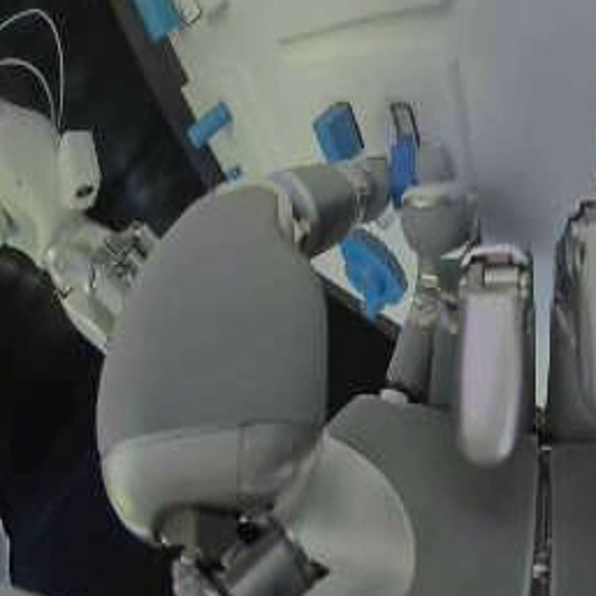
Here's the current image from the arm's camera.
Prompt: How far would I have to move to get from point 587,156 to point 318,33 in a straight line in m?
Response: 0.12 metres

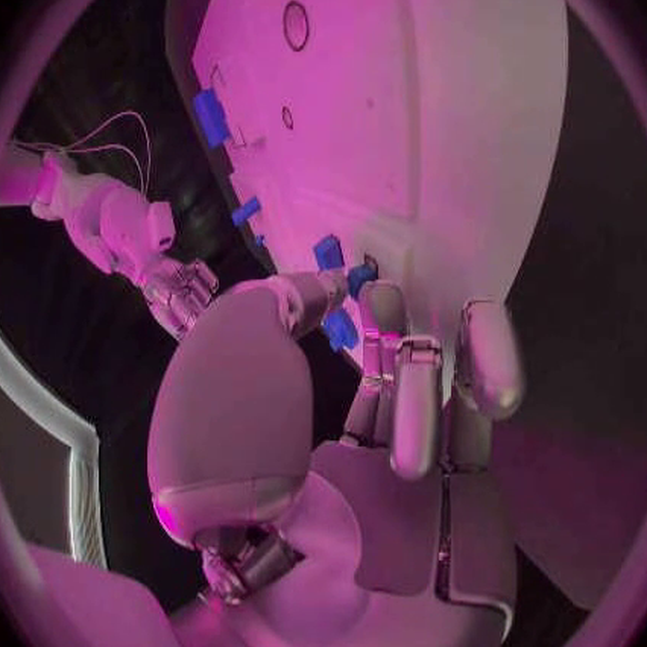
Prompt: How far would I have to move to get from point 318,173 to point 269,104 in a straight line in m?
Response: 0.06 metres

